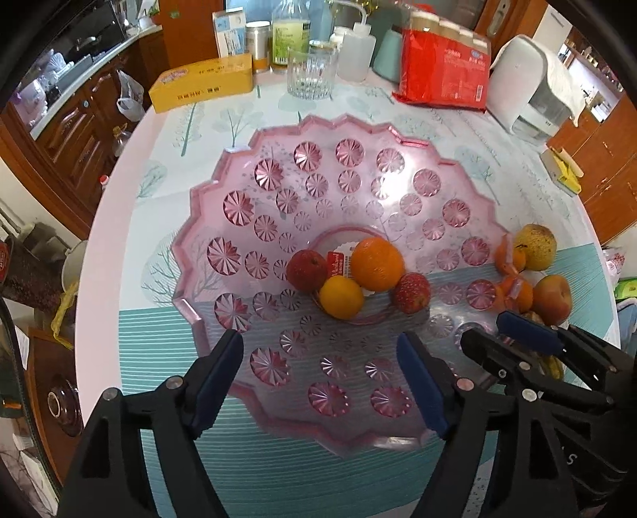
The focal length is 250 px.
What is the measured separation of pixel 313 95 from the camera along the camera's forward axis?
1.065 ft

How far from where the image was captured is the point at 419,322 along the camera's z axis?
0.199m

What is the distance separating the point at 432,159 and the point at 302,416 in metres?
0.250

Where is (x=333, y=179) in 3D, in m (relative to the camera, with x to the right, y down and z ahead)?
(0.016, -0.090, 0.231)

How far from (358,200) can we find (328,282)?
0.334ft

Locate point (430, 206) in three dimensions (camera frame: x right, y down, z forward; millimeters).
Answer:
(116, -65, 225)

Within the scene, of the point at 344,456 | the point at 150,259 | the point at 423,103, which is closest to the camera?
the point at 344,456

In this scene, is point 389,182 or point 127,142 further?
point 127,142

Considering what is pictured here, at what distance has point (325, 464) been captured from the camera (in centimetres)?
15.8

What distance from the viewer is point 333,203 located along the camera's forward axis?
236 millimetres

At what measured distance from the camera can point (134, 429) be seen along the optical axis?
2.18 inches

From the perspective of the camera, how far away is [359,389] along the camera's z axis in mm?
153

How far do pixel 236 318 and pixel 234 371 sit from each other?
6.0 cm

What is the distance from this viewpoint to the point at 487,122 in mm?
409

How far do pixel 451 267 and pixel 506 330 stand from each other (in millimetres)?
88

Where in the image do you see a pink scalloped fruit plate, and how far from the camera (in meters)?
[254,187], 0.197 meters

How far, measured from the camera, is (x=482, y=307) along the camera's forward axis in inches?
6.93

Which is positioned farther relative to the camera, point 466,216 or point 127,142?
point 127,142
